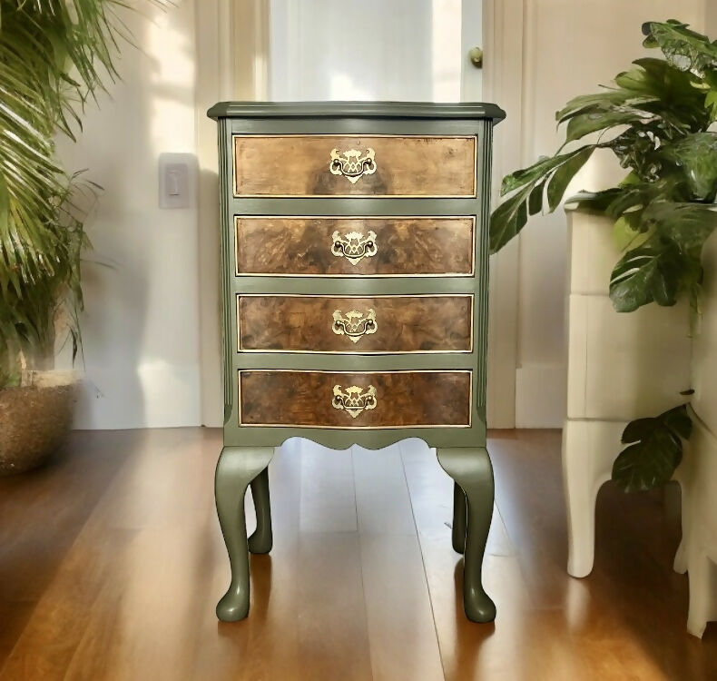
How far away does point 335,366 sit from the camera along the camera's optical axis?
61.8 inches

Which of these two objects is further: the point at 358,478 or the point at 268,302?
the point at 358,478

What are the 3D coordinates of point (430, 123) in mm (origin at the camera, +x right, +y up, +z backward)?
(117, 351, -1512)

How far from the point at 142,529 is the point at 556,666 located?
3.17ft

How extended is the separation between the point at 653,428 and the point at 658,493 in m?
0.68

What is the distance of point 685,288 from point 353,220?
0.56m

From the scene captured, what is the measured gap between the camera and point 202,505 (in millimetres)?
2180

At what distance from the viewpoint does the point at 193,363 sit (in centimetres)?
283

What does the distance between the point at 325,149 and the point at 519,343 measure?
1.45 m

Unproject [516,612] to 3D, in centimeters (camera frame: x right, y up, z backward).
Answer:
(28, -48, -166)

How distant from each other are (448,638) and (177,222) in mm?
1639

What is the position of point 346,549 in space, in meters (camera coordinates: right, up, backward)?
(-0.03, -0.43, -1.92)

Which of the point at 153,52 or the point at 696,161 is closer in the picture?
the point at 696,161

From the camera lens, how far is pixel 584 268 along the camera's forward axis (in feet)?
5.63

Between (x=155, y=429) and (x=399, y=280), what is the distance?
1490 millimetres

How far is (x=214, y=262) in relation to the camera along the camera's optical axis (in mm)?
2785

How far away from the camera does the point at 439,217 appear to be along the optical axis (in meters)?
1.54

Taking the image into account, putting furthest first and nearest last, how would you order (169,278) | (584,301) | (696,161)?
(169,278), (584,301), (696,161)

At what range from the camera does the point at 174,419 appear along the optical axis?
2842 millimetres

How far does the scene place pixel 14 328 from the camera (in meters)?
2.33

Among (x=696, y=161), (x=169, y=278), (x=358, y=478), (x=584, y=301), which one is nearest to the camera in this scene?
(x=696, y=161)

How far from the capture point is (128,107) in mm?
2727

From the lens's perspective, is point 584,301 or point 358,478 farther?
point 358,478
